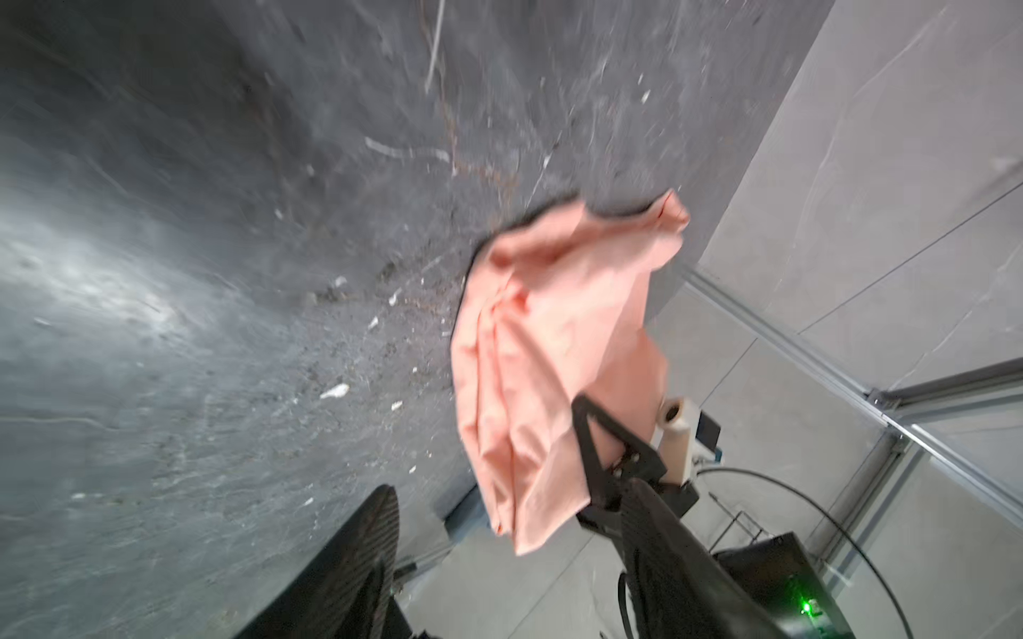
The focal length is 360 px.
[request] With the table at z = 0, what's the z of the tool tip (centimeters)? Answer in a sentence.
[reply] The fingertips are 9.1 cm off the table.
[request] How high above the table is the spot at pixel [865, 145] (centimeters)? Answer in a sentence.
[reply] Relative to the table, the height of the spot at pixel [865, 145] is 9.5 cm.
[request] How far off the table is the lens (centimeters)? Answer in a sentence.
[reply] The lens's height over the table is 10.0 cm.
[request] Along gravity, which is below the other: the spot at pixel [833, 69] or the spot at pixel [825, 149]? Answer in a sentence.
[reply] The one that's lower is the spot at pixel [833, 69].
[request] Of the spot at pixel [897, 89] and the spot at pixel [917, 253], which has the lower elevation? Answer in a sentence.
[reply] Of the spot at pixel [897, 89] and the spot at pixel [917, 253], the spot at pixel [897, 89] is lower.
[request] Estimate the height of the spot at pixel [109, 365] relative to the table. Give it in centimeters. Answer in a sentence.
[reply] Measured up from the table, the spot at pixel [109, 365] is at 0.0 cm.
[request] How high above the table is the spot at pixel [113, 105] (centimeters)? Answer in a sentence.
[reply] Measured up from the table, the spot at pixel [113, 105] is at 0.0 cm.
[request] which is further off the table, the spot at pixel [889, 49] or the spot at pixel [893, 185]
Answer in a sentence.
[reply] Of the spot at pixel [889, 49] and the spot at pixel [893, 185], the spot at pixel [893, 185] is higher.
